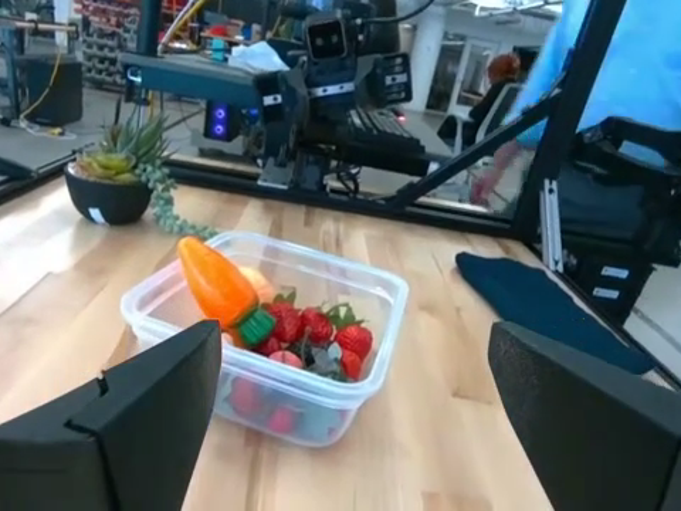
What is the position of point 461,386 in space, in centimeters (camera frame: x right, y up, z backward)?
(9.8, -10.6, -37.7)

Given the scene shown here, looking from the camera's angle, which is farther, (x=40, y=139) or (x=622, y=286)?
(x=40, y=139)

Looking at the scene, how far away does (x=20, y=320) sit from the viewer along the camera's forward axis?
340 mm

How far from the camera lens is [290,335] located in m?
0.340

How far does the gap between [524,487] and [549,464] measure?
0.245 metres

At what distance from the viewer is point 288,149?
731 millimetres

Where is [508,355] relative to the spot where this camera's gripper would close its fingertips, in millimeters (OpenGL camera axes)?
(32, -1, 10)

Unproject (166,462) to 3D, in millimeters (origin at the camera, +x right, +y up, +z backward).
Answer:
(-29, -35, -75)

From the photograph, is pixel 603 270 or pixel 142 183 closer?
pixel 142 183

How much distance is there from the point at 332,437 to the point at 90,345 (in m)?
0.193

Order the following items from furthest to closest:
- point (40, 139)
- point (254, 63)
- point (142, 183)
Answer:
point (40, 139)
point (254, 63)
point (142, 183)

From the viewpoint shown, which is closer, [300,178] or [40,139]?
[300,178]

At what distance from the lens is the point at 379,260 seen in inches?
23.03

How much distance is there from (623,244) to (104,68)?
167.84 inches

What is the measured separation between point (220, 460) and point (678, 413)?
250 millimetres

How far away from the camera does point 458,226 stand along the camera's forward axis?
0.756 metres

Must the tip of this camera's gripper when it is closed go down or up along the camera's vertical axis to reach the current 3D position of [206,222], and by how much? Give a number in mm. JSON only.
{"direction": "up", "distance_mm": 64}

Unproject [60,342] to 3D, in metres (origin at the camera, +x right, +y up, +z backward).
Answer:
(-0.207, -0.064, -0.326)

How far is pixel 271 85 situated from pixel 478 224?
0.406 meters

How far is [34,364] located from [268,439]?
0.170 m

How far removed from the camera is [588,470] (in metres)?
0.077

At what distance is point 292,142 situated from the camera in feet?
2.337

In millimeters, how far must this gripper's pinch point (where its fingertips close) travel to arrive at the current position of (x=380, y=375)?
165

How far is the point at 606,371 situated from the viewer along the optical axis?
0.080 m

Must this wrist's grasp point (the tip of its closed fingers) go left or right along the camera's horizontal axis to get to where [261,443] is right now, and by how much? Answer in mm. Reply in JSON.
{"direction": "left", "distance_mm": 54}

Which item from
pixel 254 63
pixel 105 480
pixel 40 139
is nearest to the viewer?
pixel 105 480

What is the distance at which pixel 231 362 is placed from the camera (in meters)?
0.247
